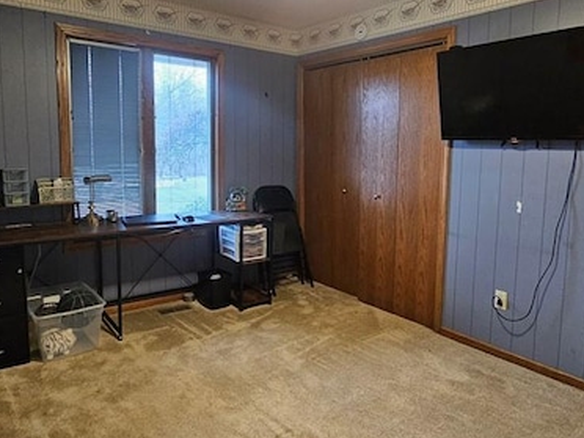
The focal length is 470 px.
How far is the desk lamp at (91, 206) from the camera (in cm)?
349.3
